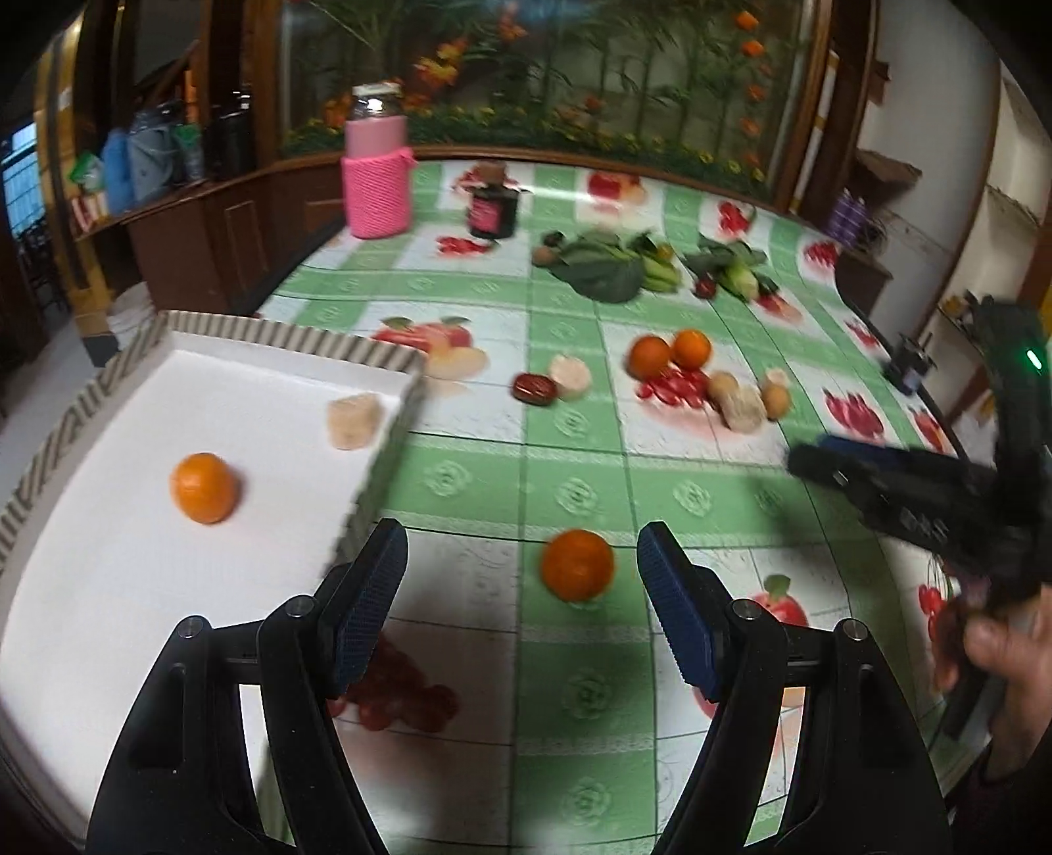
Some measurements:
Query: If you cut the photo vertically between the pale chunk and the loose orange seen at (577, 566), would the loose orange seen at (577, 566) be on the left-hand piece?
Result: no
Query: Which way must the camera pan, left or right, for the pale chunk to arrive at the middle of the frame?
Result: left
